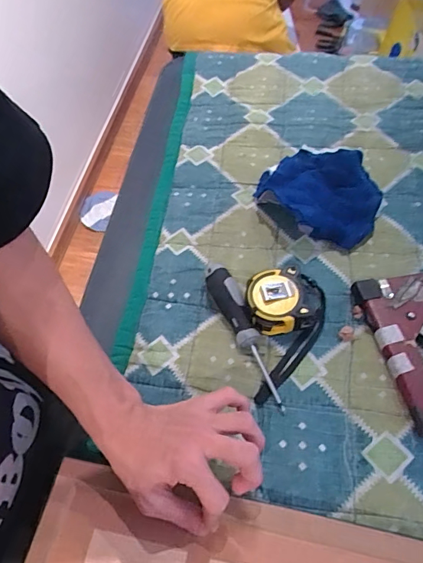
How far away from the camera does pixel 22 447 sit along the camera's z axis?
0.351 meters

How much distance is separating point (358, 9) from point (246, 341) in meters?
2.166

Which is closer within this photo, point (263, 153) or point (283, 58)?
point (263, 153)

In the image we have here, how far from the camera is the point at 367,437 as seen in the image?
41.2 centimetres

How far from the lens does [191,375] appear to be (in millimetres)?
457

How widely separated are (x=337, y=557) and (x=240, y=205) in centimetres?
39.0

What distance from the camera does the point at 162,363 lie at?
464 millimetres

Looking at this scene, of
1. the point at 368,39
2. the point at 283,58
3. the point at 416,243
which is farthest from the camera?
the point at 368,39

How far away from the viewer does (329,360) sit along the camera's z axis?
45.3 centimetres

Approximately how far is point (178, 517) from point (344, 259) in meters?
0.324

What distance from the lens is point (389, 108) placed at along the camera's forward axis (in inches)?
25.15

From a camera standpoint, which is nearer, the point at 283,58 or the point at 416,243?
the point at 416,243

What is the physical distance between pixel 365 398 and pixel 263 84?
491 mm

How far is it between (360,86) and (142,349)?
500 mm

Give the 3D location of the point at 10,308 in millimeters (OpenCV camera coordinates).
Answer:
(-145, 19, 323)

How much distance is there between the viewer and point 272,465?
0.406 meters

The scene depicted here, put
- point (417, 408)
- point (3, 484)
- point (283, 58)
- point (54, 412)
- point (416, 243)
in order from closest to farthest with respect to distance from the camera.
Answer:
point (3, 484)
point (417, 408)
point (54, 412)
point (416, 243)
point (283, 58)

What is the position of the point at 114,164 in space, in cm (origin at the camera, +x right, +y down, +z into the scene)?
(-38.6, -46.9, 178.9)

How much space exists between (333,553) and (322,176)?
1.324 ft

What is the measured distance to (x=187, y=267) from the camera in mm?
526

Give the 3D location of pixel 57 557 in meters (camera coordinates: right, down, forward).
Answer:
(-0.128, 0.229, 0.371)

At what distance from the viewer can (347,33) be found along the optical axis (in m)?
1.597

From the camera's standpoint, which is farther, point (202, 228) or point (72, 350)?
point (202, 228)
